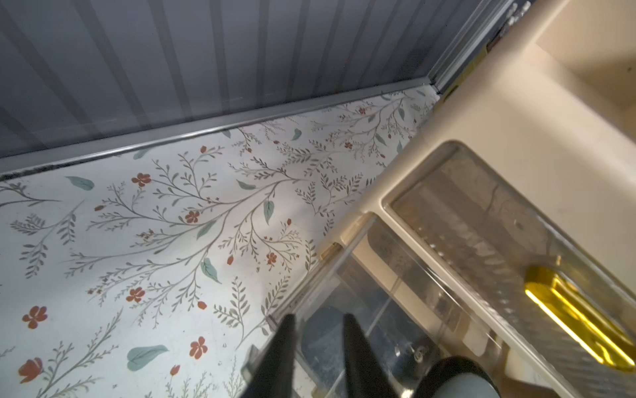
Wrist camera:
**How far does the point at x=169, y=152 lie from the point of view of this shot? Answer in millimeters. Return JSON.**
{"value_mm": 293}

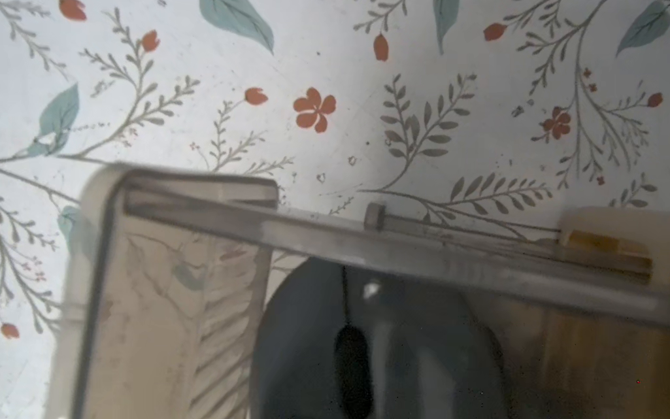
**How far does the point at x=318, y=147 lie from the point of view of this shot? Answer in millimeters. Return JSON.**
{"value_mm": 183}

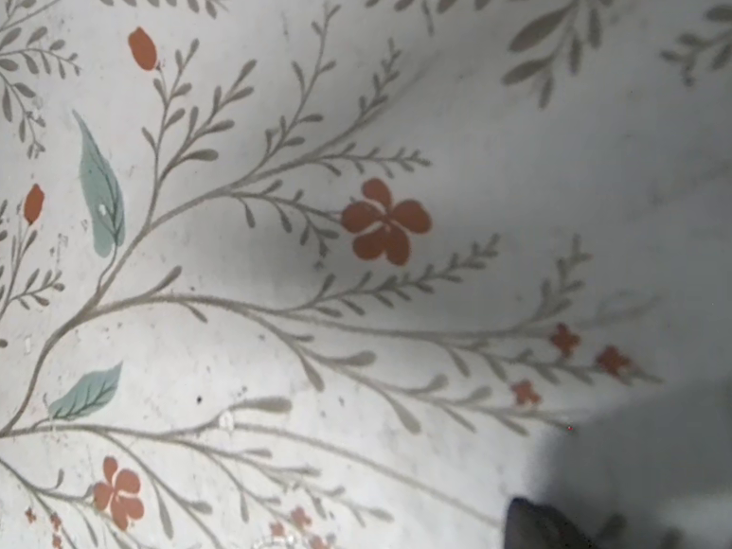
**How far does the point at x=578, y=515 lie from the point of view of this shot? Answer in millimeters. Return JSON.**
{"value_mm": 111}

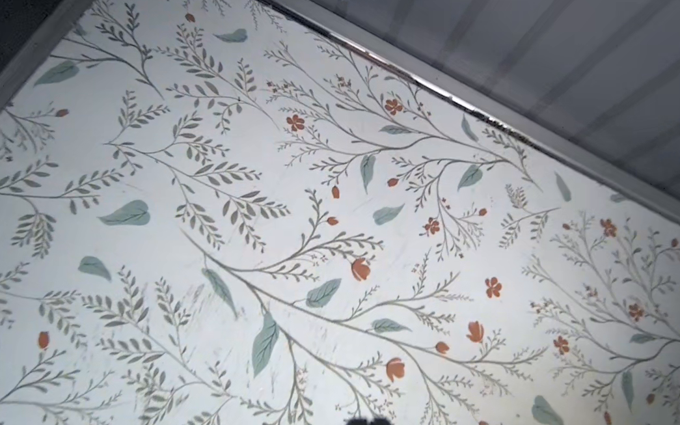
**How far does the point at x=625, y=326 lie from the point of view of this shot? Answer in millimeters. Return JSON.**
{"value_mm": 383}

